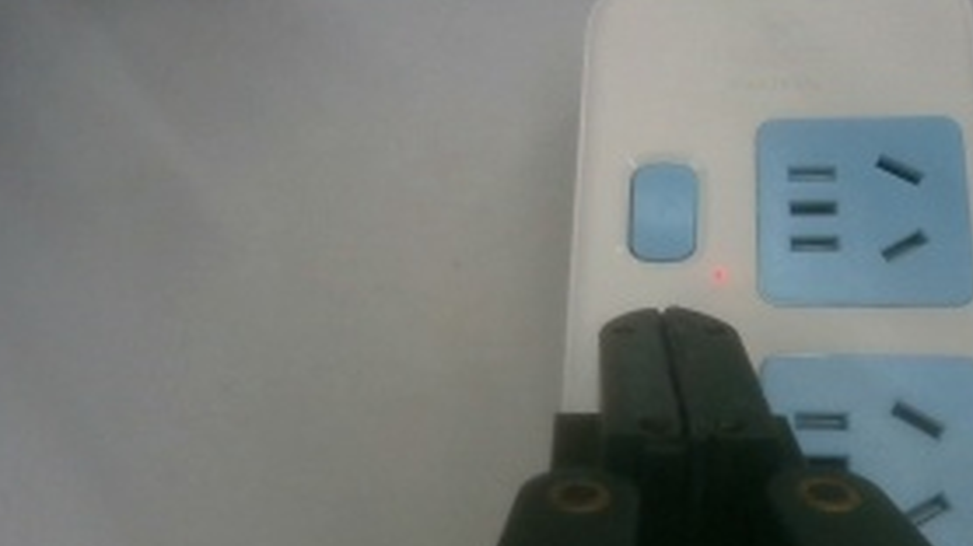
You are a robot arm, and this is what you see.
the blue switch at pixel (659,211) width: 1.1 cm
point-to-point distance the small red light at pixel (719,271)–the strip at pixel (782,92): 3.5 cm
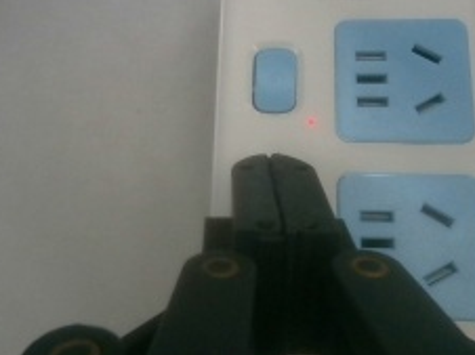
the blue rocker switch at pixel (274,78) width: 1.1 cm
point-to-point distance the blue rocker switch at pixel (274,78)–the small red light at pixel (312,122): 1.5 cm
